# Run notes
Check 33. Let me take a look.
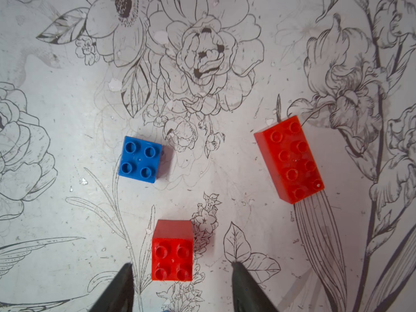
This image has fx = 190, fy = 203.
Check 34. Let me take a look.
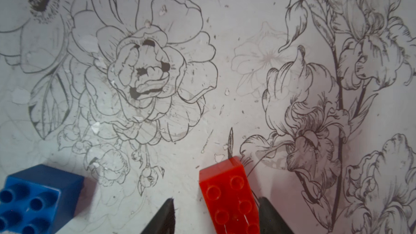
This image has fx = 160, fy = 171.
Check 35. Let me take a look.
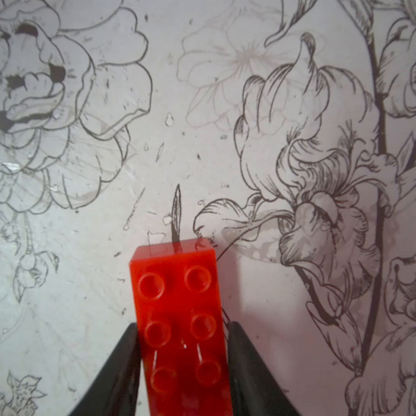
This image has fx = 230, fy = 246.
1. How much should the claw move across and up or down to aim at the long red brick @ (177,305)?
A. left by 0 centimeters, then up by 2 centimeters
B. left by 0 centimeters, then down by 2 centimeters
A
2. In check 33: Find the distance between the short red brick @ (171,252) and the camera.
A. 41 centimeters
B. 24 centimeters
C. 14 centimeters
C
